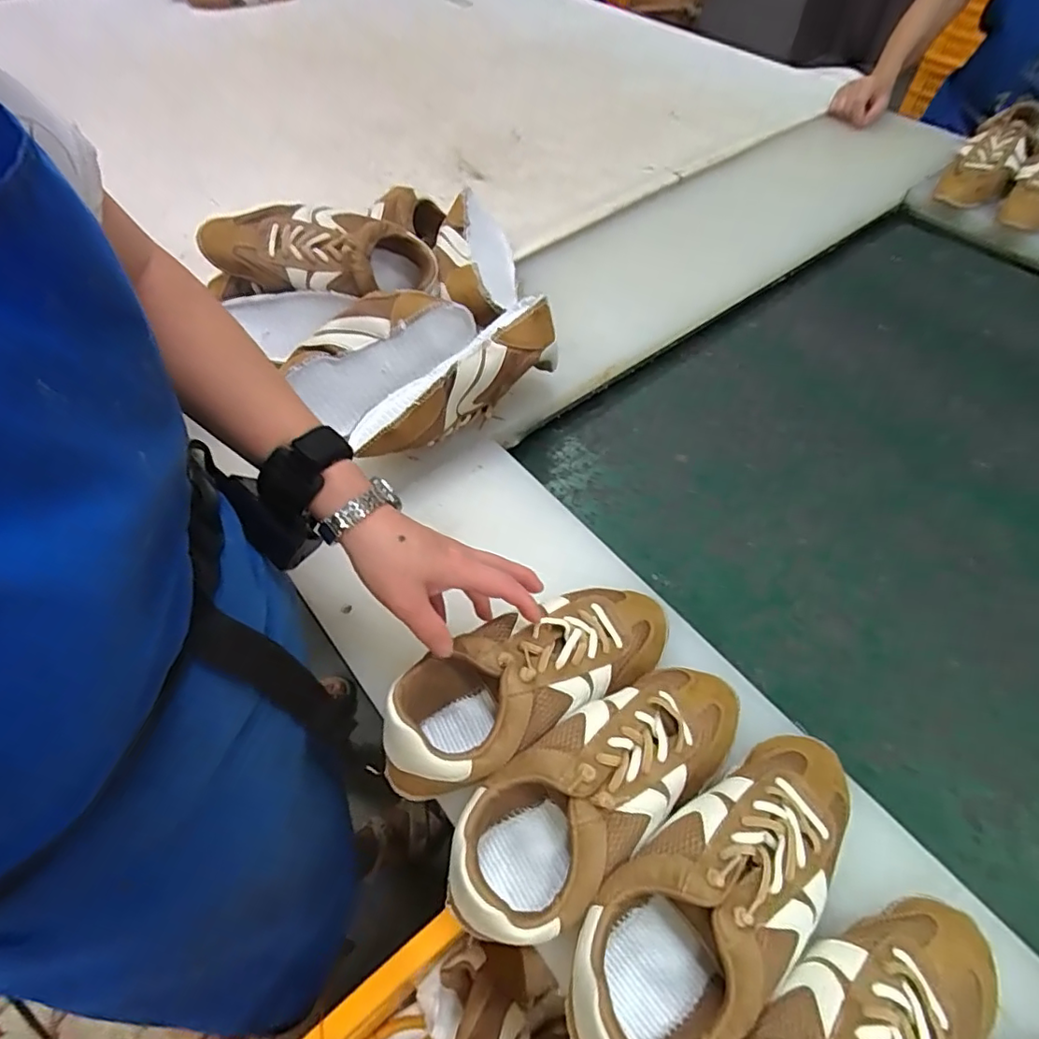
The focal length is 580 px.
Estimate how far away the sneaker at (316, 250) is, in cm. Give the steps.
Edge pixels: (197, 246), (433, 253)
Physical size across the view ≈ 25.5 cm
Size in the image = √((433 − 197)² + (253 − 246)²) = 236 px
Depth = focal length × physical size ÷ size in the image = 580 × 25.5 ÷ 236 = 62.7 cm
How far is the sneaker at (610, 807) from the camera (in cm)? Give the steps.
Edge pixels: (710, 674), (468, 932)
Physical size across the view ≈ 23.5 cm
Size in the image = √((710 − 468)² + (932 − 674)²) = 354 px
Depth = focal length × physical size ÷ size in the image = 580 × 23.5 ÷ 354 = 38.5 cm
